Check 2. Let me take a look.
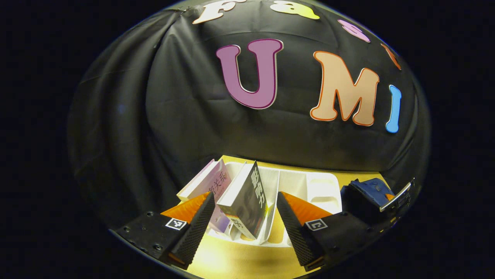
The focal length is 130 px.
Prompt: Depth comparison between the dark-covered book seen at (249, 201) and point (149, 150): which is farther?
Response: point (149, 150)

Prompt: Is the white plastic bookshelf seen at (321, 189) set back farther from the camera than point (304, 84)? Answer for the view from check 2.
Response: No.

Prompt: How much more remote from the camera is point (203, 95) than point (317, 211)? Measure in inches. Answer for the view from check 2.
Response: 15.3

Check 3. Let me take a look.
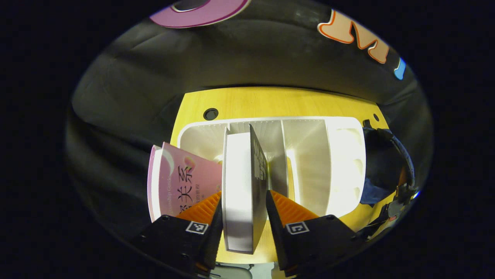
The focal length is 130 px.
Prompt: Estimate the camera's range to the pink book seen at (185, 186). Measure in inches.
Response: 5.2

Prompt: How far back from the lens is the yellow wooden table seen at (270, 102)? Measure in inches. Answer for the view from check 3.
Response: 16.1

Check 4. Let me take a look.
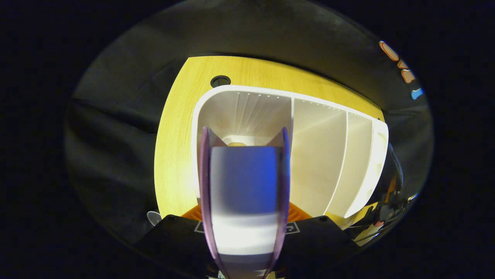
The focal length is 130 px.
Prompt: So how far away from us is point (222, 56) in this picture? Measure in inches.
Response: 12.3

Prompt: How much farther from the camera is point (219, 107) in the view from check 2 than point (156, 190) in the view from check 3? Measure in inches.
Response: 16.1

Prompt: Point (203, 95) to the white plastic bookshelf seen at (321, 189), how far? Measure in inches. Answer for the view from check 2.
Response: 22.6

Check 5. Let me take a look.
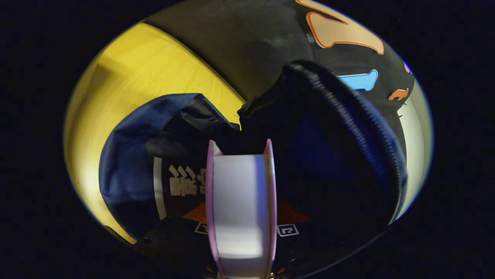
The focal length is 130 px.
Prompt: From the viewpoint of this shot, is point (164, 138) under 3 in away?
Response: No.

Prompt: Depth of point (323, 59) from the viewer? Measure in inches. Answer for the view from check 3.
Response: 8.8

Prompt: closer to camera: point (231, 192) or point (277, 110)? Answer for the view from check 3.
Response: point (231, 192)

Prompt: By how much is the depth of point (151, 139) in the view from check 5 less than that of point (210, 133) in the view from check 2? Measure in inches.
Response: 18.0

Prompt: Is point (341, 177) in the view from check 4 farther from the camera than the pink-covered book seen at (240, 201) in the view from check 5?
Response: Yes.

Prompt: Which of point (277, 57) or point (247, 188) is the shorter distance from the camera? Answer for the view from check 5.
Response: point (247, 188)

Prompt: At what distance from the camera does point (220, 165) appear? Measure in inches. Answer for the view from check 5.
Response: 2.6

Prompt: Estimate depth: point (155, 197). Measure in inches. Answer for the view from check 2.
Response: 19.9

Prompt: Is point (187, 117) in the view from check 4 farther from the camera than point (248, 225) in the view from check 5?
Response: Yes.

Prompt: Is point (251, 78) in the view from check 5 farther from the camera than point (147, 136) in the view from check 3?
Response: No.

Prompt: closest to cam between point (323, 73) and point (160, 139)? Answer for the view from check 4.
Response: point (160, 139)

